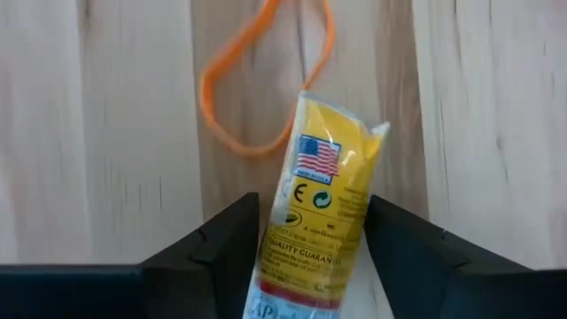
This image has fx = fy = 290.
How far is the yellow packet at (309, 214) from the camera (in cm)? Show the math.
Real span ≈ 3.0 cm
Edges: (273, 205), (361, 228)
Span in pixels = √((361 - 273)² + (228 - 205)²) = 91 px
Distance from the camera = focal length × real span / span in pixels = 290 × 3.0 / 91 = 9.6 cm
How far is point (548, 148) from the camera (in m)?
0.113
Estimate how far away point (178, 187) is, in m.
0.110
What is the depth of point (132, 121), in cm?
11.0
